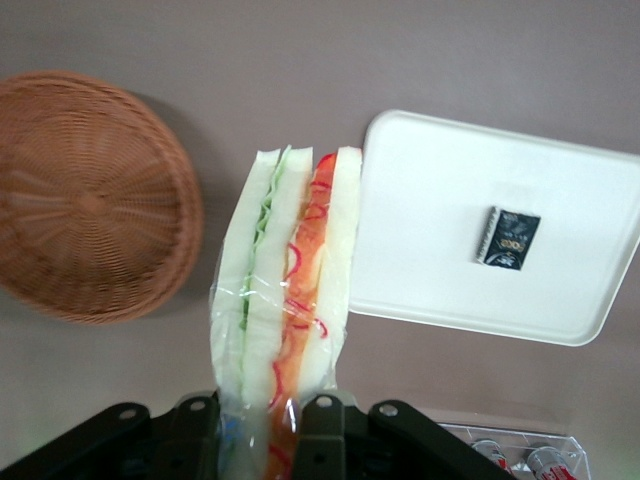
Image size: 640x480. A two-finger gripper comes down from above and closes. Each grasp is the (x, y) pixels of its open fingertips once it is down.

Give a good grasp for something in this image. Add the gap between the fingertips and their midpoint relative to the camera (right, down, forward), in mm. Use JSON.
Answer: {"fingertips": [[473, 234], [540, 229]], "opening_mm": 87, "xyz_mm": [238, -17, 499]}

